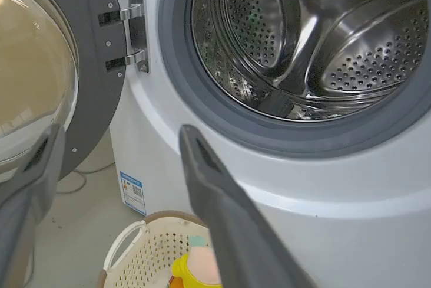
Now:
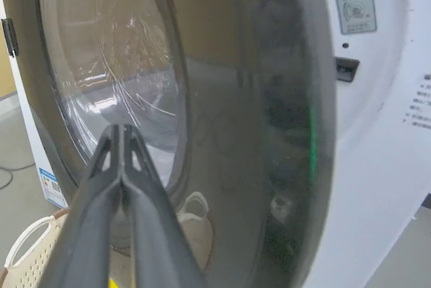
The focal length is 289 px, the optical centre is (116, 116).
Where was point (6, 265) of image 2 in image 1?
[105, 268]
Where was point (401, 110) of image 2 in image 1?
out of view
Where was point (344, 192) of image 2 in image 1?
out of view
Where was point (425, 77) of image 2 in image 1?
out of view
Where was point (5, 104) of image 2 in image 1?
hidden
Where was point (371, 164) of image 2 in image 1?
out of view
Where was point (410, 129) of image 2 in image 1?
out of view
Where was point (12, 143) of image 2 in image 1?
hidden
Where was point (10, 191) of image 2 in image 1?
[86, 193]
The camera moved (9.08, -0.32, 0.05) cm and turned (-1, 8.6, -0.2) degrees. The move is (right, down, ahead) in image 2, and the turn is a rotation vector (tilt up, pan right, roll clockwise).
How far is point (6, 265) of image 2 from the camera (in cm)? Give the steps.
Same point in image 1: (105, 268)
Lens distortion: small
Corrected for the turn = (105, 268) rotated by (1, -8.6, 0.2) degrees = (61, 264)
Parallax in x = 61 - 6 = 55 px
Pixels from centre = 61 - 116 = -55 px
Depth = (focal length * move right - pixels from centre * move ahead) / parallax = (289 * 9.08 - (-55) * 0.05) / 55 = (2624.12 - (-2.75)) / 55 = 2626.87 / 55 = 47.8 cm
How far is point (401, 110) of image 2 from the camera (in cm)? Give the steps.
Same point in image 1: out of view, so can't triangulate
Depth by eye ≈ 23.7 cm
